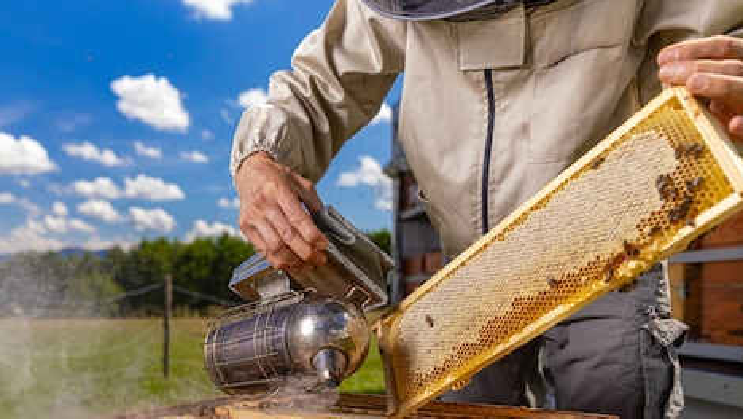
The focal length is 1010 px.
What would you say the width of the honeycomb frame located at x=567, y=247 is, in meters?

My estimate is 0.140 m.

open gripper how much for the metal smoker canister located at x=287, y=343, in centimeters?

Around 11.9 cm, I'd say.

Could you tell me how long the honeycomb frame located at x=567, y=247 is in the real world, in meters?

0.493 m.

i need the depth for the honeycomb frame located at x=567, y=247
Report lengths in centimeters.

It's 119.8 cm away.

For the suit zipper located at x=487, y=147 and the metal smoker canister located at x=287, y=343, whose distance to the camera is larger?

The suit zipper sits farther back.

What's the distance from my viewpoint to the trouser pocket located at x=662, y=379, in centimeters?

148.6 cm.

